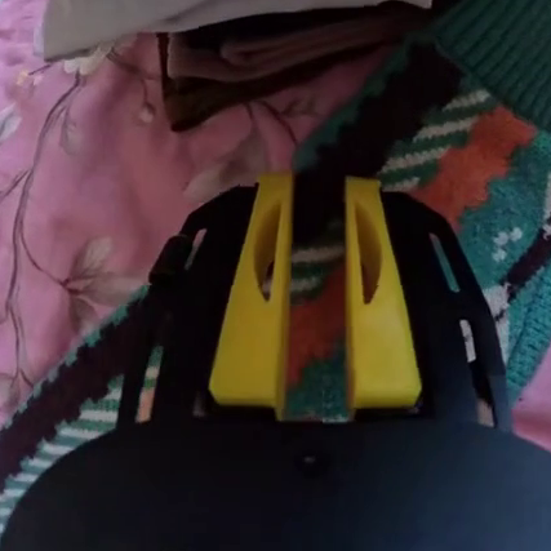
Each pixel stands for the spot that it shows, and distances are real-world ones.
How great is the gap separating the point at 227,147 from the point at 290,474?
158 millimetres

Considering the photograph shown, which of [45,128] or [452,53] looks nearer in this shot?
[452,53]

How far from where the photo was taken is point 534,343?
13.1cm

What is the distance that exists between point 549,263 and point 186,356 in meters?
0.148

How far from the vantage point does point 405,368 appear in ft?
0.226

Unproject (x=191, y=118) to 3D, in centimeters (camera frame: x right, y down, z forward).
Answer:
(-4.8, -8.3, 18.4)

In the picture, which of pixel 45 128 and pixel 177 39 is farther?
pixel 45 128

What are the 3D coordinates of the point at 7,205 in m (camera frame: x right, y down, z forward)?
(-0.184, -0.034, 0.210)

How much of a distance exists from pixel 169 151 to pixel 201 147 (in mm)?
20

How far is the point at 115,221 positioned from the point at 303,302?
4.47 inches

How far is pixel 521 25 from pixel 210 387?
0.178 m

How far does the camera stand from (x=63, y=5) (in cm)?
10.3

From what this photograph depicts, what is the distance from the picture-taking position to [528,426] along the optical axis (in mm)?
132

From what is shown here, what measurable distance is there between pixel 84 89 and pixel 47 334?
0.506ft

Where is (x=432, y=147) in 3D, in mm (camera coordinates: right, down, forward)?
(69, -54, 142)

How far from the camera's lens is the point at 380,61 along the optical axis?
0.155 meters

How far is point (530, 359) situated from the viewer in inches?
5.18

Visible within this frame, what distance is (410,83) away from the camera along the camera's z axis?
143mm

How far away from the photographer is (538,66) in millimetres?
114

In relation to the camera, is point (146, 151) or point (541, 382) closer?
point (541, 382)

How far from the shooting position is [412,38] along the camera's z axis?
0.140 meters
